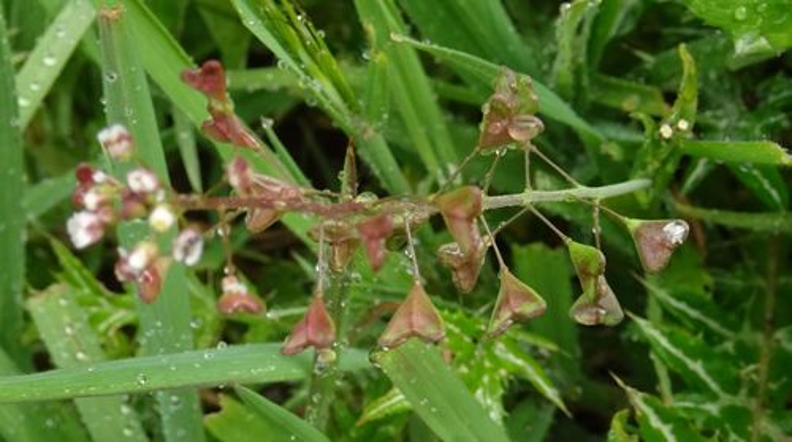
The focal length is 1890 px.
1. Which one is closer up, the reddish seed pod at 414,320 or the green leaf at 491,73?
Should be the reddish seed pod.
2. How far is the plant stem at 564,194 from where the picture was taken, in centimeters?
The plant stem at 564,194 sits about 19.8 centimeters away.
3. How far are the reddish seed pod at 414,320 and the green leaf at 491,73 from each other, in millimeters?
It's about 59 millimeters.
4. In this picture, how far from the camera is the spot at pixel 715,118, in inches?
10.4 inches.
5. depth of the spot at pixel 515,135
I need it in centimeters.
The depth is 18.9 centimeters.
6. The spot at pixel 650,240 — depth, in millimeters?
The spot at pixel 650,240 sits about 194 millimeters away.
